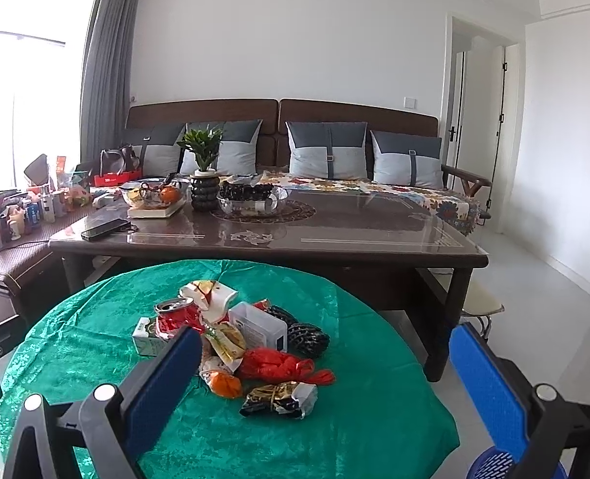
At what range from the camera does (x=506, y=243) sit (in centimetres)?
222.2

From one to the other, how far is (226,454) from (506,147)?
3.20 metres

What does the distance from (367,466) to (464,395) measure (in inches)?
31.37

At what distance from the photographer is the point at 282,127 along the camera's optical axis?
2118 mm

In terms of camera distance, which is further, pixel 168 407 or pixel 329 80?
pixel 329 80

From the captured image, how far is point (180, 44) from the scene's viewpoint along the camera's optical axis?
1.95m

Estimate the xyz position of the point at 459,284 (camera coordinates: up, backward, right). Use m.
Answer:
(-0.130, -0.763, 0.471)

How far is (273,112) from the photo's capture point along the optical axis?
2105 mm

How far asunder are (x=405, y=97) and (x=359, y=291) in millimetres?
1820

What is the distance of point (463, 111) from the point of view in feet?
9.45

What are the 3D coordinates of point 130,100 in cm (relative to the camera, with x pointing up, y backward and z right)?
(119.7, -210.5, -145.1)

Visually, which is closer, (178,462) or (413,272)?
(178,462)

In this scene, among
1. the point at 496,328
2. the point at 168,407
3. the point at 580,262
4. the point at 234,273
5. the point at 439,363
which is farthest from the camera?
the point at 580,262

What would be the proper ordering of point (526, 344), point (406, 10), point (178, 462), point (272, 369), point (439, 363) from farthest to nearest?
1. point (406, 10)
2. point (526, 344)
3. point (439, 363)
4. point (272, 369)
5. point (178, 462)

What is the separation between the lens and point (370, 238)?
797mm

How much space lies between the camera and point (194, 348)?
101mm

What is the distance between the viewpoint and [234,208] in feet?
2.94

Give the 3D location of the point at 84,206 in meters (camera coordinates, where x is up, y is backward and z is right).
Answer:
(0.175, -1.256, -1.089)

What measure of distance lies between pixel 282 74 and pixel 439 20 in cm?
146.8

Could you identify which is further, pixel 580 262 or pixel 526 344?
pixel 580 262

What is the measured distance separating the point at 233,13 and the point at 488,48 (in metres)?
2.62

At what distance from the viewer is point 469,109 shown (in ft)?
9.06

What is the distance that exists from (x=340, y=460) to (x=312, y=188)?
1.60 meters
